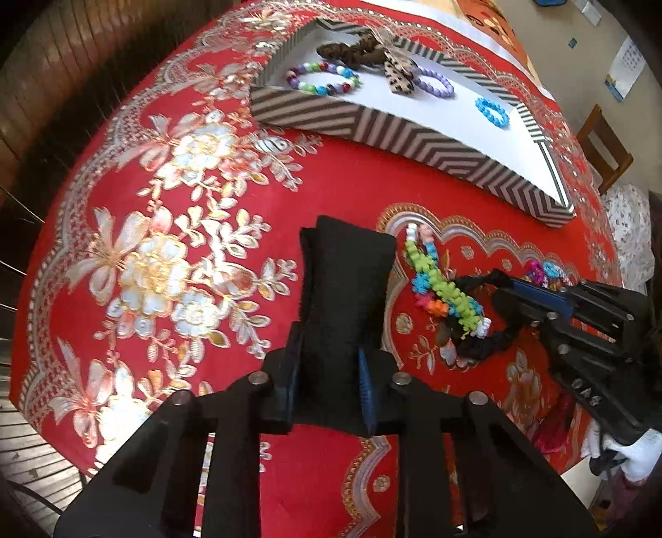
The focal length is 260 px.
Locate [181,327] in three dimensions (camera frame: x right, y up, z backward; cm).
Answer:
(-8.2, -3.2, -12.4)

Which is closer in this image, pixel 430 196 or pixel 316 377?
pixel 316 377

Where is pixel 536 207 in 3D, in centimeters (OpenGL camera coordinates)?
(20.2, 6.2, -18.0)

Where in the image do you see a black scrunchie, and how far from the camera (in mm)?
(496, 343), 139 mm

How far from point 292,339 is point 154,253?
0.107 meters

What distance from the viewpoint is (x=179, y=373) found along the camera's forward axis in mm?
116

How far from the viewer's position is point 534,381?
14.5cm

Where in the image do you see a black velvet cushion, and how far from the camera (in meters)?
(346,285), 0.119 meters

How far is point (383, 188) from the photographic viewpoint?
171mm

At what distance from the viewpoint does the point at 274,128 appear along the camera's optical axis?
6.87 inches

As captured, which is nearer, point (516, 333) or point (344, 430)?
point (344, 430)

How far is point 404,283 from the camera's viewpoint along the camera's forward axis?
0.152m

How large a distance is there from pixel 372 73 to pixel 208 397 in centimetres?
31.9

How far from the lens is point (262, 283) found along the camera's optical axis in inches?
5.47

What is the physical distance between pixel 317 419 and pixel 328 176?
148 millimetres

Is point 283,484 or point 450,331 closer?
point 283,484

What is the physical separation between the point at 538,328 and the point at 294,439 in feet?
0.514

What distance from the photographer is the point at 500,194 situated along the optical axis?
0.185 meters

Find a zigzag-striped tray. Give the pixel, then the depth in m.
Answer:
(372,123), 0.155 m

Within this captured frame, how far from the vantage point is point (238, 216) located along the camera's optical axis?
14.9 cm
